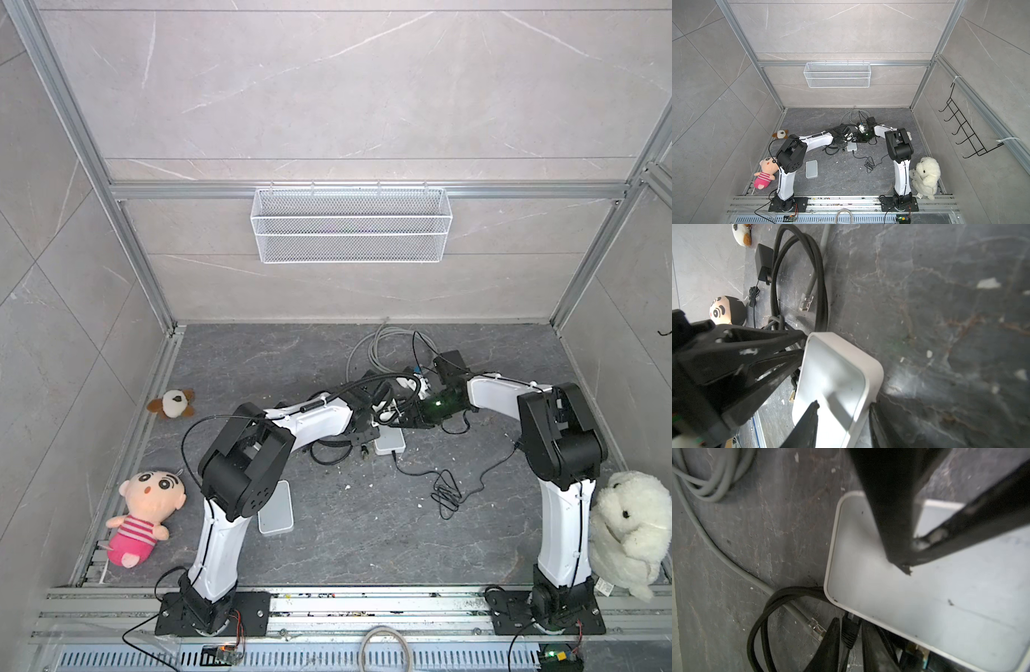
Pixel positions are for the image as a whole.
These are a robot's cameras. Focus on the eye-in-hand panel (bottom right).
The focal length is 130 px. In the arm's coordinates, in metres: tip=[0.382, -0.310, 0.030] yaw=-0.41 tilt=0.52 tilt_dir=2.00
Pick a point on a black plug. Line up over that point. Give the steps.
Black plug: at (850, 635)
Where the gripper would land: (849, 626)
Gap right in the picture ≈ 0.001 m
Gap up in the picture ≈ -0.006 m
Picture right, in the arm's axes = (cos(yaw), sin(yaw)) = (cos(-0.41), sin(-0.41)) = (0.917, -0.399)
Picture up, in the arm's axes = (-sin(yaw), cos(yaw)) = (0.399, 0.917)
Move = gap right × picture right + gap up × picture up = 0.001 × (0.917, -0.399) + (-0.006) × (0.399, 0.917) = (-0.001, -0.006) m
New position = tip + move = (0.382, -0.310) + (-0.001, -0.006) = (0.381, -0.316) m
Length of the move = √((-0.001)² + (-0.006)²) = 0.006 m
Already lined up (within 0.02 m)? 0.006 < 0.02, so yes
